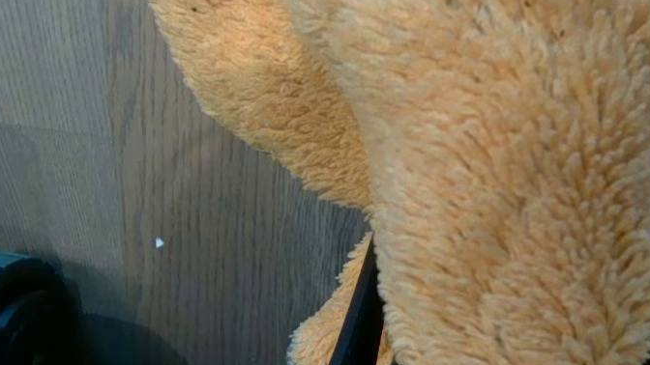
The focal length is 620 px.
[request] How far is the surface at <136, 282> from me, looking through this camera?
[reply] 535 mm from the camera.
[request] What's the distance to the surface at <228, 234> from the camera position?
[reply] Estimated at 503 mm.
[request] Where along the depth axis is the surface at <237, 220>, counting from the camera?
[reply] Looks like 498 mm.
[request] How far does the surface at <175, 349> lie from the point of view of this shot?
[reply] Roughly 549 mm from the viewpoint.
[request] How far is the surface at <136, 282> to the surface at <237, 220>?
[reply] ~107 mm
